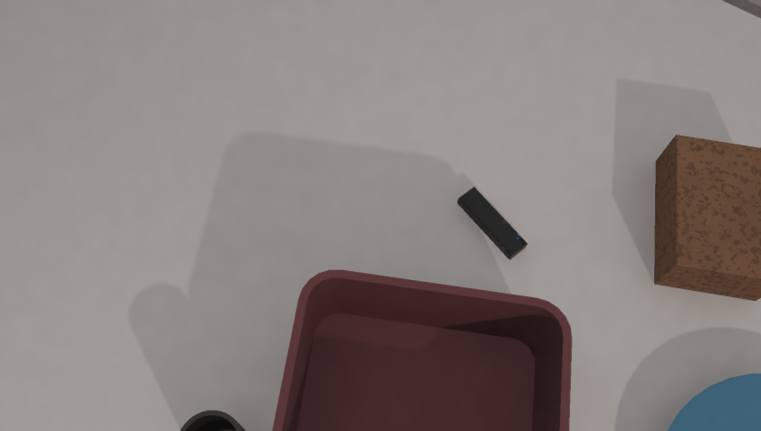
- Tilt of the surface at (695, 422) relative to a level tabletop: 31 deg
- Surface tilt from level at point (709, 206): 0 deg
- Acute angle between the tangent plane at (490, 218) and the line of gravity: 90 deg
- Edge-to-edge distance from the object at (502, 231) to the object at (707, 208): 9.6 centimeters
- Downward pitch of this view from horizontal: 66 deg
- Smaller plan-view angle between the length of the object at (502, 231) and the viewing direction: 42 deg
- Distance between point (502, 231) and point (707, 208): 14.5 centimeters
